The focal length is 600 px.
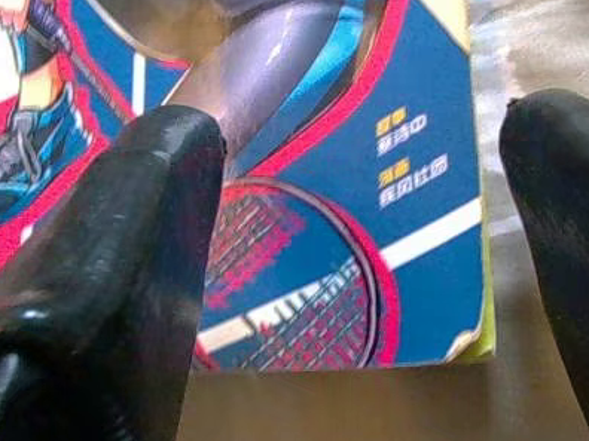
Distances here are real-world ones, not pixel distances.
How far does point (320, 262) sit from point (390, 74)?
4.0 centimetres

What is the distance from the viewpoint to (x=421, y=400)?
11.8 cm

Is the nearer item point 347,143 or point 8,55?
point 347,143

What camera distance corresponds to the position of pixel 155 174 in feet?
0.232

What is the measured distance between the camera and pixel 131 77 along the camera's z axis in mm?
137

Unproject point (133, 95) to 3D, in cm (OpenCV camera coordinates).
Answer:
(-3.6, -2.8, 13.6)

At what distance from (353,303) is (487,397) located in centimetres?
3.4

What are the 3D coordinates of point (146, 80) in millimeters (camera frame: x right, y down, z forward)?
(-33, -31, 136)

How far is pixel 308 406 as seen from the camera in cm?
12.5

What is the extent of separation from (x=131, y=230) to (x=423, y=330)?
0.059 meters

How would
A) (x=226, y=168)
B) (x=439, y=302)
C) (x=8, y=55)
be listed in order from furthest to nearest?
(x=8, y=55) > (x=226, y=168) > (x=439, y=302)

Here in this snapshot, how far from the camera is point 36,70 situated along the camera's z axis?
145 millimetres

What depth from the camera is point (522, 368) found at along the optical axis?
0.373 ft

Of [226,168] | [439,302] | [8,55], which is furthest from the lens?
[8,55]

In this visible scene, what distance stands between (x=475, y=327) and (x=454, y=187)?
2.5cm

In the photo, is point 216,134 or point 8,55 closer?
point 216,134

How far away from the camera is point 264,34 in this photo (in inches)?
5.07

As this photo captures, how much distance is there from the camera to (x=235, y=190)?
12.3 cm

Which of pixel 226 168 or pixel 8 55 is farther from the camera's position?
pixel 8 55

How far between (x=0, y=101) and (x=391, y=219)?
97 millimetres

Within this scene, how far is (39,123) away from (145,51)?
29mm

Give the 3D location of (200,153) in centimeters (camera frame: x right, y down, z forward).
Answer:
(-1.4, -1.0, 9.1)

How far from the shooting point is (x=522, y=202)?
0.099m
